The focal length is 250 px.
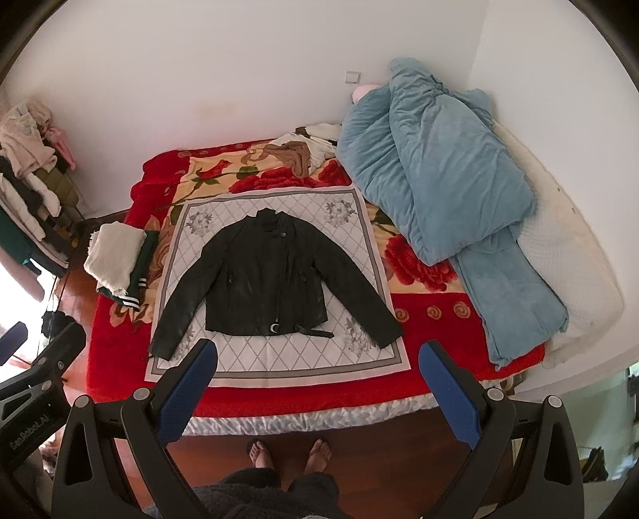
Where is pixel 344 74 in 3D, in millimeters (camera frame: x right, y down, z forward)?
(170, -1225, 1160)

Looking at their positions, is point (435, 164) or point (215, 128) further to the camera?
point (215, 128)

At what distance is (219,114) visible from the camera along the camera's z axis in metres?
1.274

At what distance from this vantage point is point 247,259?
987 millimetres

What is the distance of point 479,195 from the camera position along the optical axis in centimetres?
84.0

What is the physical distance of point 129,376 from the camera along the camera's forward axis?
0.694 meters

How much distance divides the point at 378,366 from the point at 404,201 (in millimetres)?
722

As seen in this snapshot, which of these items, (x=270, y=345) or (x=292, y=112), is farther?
(x=292, y=112)

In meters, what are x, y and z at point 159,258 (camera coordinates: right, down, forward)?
(-0.740, -0.063, 0.991)

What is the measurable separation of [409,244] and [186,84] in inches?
63.32

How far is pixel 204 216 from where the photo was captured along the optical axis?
1.122 metres

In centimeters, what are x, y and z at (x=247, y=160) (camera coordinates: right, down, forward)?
(-42.2, -67.8, 135.7)

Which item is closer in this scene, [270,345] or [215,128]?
[270,345]

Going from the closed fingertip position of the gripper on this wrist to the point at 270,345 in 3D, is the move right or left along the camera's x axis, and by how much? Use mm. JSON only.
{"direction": "left", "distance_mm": 164}

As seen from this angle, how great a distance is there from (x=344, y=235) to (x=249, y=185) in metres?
0.594

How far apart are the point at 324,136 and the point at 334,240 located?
74.5 cm

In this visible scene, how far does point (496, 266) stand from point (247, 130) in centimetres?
169.0

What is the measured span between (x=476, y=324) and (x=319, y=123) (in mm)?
1512

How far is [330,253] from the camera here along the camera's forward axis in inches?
40.29

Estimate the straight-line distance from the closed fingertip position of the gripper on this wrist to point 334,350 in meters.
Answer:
0.735

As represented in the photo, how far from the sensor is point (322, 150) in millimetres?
1340

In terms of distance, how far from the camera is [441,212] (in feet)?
3.002

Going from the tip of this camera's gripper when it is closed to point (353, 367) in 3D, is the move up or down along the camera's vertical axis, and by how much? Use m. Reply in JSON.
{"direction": "down", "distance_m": 0.293}

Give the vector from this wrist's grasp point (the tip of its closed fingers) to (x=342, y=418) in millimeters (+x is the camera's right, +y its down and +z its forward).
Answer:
(89, 476, 616)

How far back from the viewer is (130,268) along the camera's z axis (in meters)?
0.867
